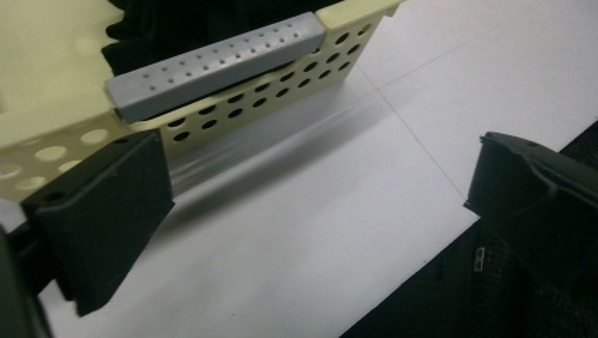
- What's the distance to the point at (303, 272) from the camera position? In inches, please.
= 6.4
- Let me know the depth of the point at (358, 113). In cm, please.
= 20.4
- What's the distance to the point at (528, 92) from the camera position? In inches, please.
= 9.5
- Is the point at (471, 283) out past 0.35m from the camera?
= No.
